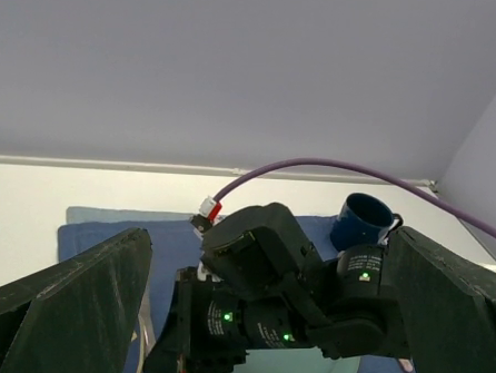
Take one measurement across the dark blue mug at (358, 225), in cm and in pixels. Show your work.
Real size ~ 11.7 cm
Opposite edges: (336, 248), (382, 202)
Size in pixels = sqrt((382 - 336)**2 + (248 - 202)**2) = 65 px
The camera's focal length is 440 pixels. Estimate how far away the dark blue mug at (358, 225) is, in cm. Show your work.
Depth = focal length * real size / size in pixels = 440 * 11.7 / 65 = 79.2 cm
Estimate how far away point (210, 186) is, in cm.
78.6
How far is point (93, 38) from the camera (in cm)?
62.5
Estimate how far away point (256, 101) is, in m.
0.786
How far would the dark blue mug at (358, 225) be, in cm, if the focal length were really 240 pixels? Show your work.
Depth = focal length * real size / size in pixels = 240 * 11.7 / 65 = 43.2 cm
